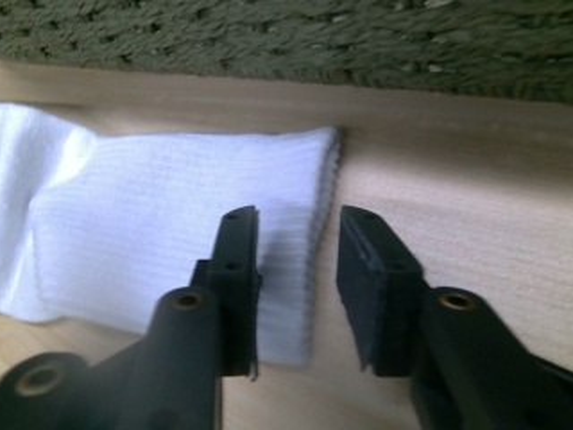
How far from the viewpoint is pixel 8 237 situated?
16.3 centimetres

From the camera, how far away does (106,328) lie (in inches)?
5.19

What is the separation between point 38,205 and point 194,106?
0.082 metres

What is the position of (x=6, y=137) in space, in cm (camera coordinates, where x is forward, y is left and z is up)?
(18.2, 13.8, 3.8)

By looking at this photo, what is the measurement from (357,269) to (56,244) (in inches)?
5.09

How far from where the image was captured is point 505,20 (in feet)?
0.286

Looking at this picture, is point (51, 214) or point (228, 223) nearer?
point (228, 223)

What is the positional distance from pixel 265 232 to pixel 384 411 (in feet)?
0.176

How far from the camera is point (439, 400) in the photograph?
0.063m

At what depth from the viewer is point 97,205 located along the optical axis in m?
0.151

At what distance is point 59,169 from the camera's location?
6.52 inches

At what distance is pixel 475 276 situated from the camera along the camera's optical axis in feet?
0.329

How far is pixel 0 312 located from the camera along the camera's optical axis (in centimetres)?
15.1

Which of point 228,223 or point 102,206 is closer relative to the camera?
point 228,223

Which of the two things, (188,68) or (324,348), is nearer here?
(324,348)

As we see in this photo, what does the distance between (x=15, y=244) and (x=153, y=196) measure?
0.072 metres

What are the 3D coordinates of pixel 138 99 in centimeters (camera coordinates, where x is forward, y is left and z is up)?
(16.2, 6.3, 4.9)

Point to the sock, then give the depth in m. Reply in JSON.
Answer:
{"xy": [156, 223], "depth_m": 0.139}
